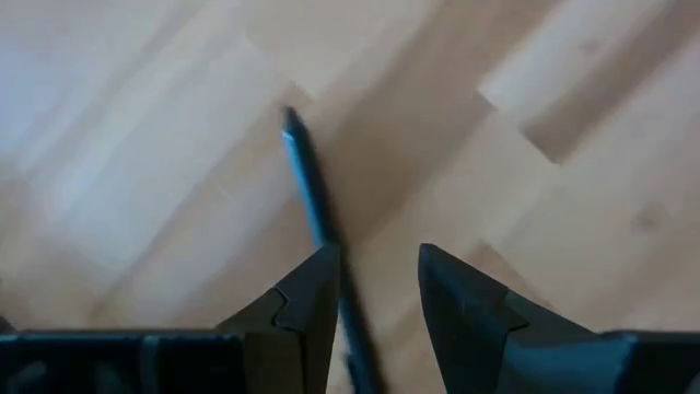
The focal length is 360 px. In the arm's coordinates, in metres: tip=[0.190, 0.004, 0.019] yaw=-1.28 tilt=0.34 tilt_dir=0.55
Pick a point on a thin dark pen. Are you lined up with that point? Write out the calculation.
Thin dark pen: pixel (312, 192)
Going straight down, the gripper lands at: (385, 242)
Error right in the image ≈ -0.032 m
Error up in the image ≈ 0.022 m
Image right, in the arm's axes = (cos(yaw), sin(yaw)) = (cos(-1.28), sin(-1.28)) = (0.287, -0.958)
Image up, in the arm's axes = (-sin(yaw), cos(yaw)) = (0.958, 0.287)
Move = error right * image right + error up * image up = -0.032 * (0.287, -0.958) + 0.022 * (0.958, 0.287) = (0.012, 0.037) m
Target = tip + move = (0.190, 0.004) + (0.012, 0.037) = (0.202, 0.041) m
Length of the move = sqrt(0.012^2 + 0.037^2) = 0.039 m
Lined up (within 0.02 m)? 0.039 >= 0.02, so no
